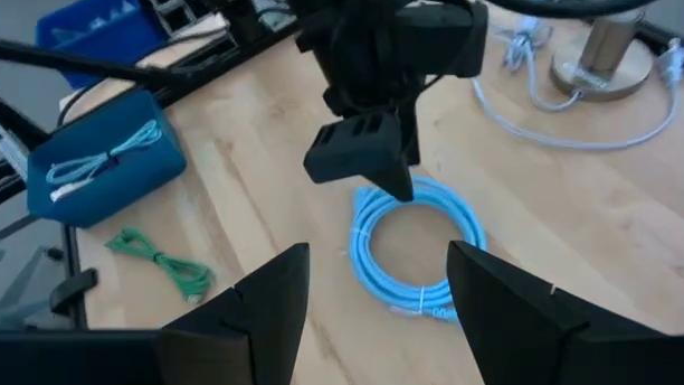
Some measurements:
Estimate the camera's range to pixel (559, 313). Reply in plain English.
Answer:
The camera sees pixel (559, 313) at a depth of 62 millimeters.
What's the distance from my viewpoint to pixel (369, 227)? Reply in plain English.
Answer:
The distance between the lens and pixel (369, 227) is 376 millimeters.
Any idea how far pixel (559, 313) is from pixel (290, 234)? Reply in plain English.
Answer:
Between pixel (559, 313) and pixel (290, 234), the distance is 361 millimeters.
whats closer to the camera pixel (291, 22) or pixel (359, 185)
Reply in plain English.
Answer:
Between pixel (291, 22) and pixel (359, 185), the one more in the foreground is pixel (359, 185).
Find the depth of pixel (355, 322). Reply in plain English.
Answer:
Relative to the camera, pixel (355, 322) sits at a depth of 342 millimeters.
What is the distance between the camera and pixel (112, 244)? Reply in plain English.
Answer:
The range from the camera to pixel (112, 244) is 450 millimeters.
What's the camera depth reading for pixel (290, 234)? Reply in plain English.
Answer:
Pixel (290, 234) is at a depth of 409 millimeters.
